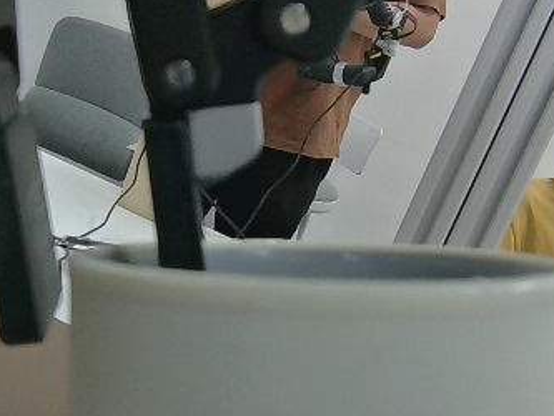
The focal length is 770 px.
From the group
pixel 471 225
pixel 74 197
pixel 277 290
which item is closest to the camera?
pixel 277 290

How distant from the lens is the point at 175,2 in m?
0.12

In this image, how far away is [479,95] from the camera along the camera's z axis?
483 millimetres

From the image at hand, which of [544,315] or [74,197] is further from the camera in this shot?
[74,197]

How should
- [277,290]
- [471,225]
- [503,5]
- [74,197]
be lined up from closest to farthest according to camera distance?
[277,290], [503,5], [471,225], [74,197]

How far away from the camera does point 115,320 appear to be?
4.85 inches

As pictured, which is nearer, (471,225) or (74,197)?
(471,225)

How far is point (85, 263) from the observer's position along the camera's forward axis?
13.0 centimetres

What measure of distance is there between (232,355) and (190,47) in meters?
0.05

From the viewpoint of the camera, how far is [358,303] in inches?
4.47

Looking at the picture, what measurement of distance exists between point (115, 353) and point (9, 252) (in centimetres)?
2.9

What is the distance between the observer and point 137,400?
122mm

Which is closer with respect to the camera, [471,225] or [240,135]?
[240,135]

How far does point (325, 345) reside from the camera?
113 millimetres

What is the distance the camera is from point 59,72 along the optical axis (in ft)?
7.83

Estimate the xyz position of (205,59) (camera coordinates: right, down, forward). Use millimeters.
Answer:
(-11, -23, 120)

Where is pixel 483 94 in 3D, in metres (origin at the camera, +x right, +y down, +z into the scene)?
(0.128, -0.071, 0.482)

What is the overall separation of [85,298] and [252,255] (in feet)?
0.35

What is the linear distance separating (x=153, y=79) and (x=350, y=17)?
0.03 meters

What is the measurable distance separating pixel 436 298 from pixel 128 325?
0.05 m

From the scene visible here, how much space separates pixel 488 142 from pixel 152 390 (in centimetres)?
40.4

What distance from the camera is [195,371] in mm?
116

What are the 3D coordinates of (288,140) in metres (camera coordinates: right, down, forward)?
(0.024, -0.138, 1.575)
